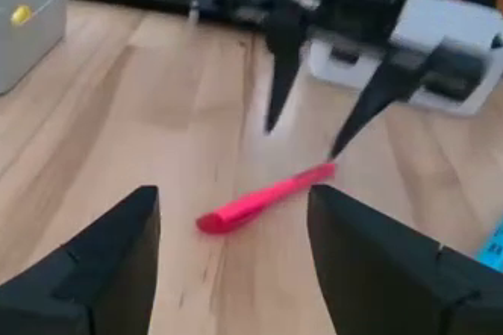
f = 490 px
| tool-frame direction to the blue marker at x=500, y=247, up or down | down |
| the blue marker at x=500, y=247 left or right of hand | right |
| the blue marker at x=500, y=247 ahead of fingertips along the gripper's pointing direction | 17 cm |
